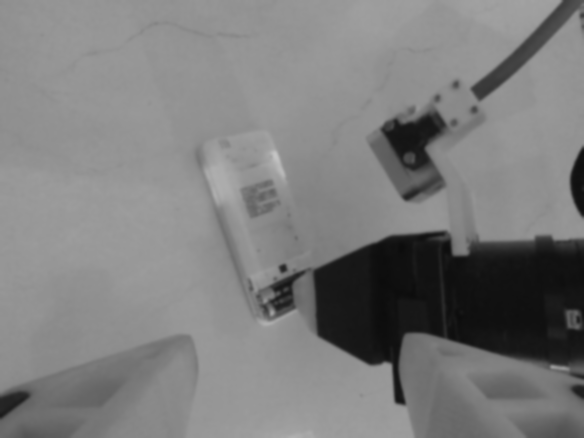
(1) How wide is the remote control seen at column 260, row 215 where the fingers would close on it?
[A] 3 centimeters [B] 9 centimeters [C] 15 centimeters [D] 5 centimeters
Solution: [D]
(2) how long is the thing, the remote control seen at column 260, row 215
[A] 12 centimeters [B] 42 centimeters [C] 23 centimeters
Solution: [A]
